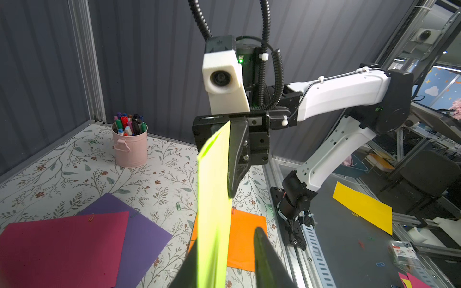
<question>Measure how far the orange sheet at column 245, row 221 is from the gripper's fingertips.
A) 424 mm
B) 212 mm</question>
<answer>A</answer>
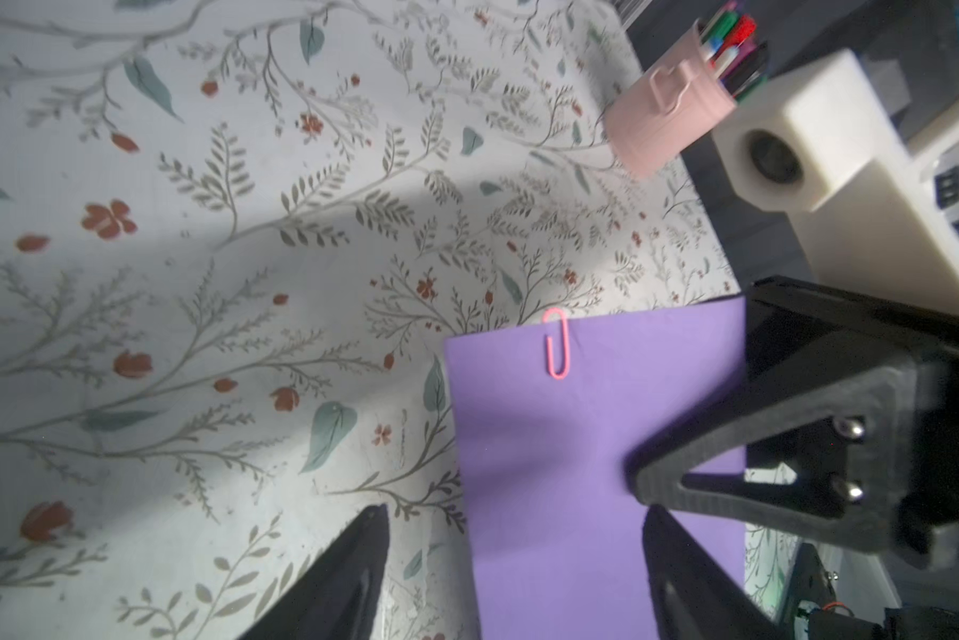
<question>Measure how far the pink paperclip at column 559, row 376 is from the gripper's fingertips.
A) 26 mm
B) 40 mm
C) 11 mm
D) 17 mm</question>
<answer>B</answer>
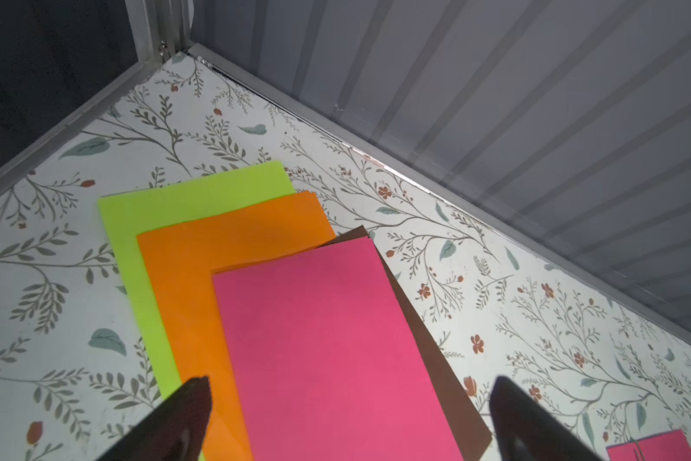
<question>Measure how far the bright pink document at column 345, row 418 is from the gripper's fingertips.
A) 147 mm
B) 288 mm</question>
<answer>A</answer>
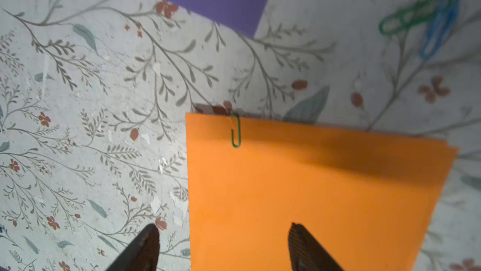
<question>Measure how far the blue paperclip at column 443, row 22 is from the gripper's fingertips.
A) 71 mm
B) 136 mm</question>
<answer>B</answer>
